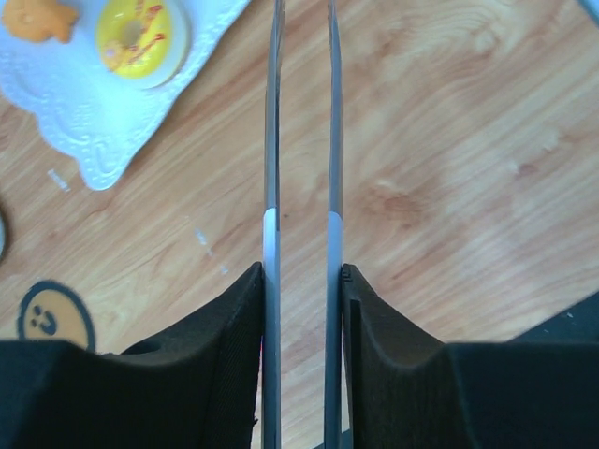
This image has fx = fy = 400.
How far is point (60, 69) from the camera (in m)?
0.326
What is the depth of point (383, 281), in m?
0.276
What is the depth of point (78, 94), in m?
0.322
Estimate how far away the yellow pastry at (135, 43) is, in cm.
28.3
